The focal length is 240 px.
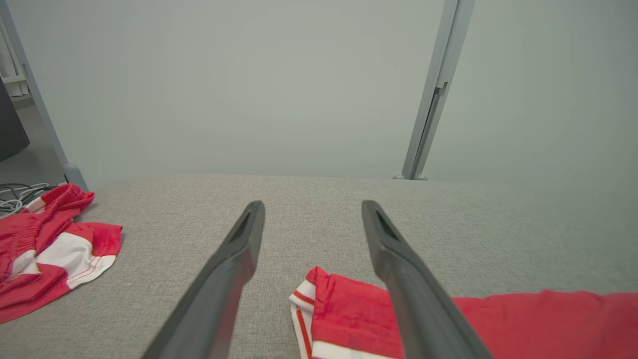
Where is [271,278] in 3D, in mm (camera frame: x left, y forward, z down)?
(43, 216, 78)

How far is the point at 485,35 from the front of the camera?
1.860 feet

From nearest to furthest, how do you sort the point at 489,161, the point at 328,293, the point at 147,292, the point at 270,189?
the point at 328,293 → the point at 147,292 → the point at 270,189 → the point at 489,161

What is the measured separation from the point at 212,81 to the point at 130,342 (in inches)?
22.85

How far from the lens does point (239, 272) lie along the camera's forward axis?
0.073 metres

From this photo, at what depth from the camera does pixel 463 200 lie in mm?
363

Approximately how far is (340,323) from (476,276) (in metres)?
0.152

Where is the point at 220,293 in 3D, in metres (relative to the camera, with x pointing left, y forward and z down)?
(0.026, 0.064, 0.027)

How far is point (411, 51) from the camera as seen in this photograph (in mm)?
576

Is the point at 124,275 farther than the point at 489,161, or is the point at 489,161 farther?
the point at 489,161

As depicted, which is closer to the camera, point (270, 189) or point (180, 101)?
point (270, 189)

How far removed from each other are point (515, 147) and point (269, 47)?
0.742 metres

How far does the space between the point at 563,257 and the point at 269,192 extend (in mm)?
360

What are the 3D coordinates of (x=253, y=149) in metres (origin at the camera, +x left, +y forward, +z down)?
(0.184, 0.681, -0.114)

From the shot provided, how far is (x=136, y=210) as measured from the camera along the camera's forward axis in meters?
0.304

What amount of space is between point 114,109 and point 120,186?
0.392 m

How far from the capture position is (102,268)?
21.6 cm

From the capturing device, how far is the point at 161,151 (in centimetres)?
67.1

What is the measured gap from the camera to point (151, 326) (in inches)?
6.86

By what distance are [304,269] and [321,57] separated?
20.65 inches

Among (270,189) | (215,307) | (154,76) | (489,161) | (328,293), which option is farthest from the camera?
(489,161)

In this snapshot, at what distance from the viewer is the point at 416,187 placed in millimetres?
400

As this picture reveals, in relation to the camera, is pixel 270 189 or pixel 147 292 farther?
pixel 270 189
